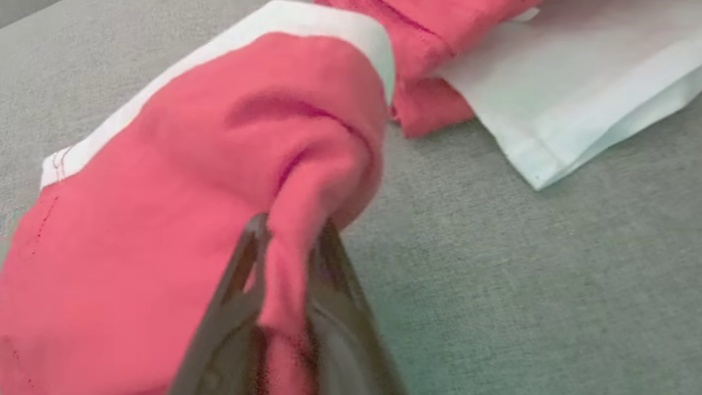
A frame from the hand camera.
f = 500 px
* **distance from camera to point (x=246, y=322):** 0.073m
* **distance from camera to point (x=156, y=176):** 0.124m
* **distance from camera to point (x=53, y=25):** 0.343m
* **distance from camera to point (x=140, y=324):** 0.112m
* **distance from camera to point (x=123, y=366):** 0.110m
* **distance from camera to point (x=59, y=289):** 0.130m
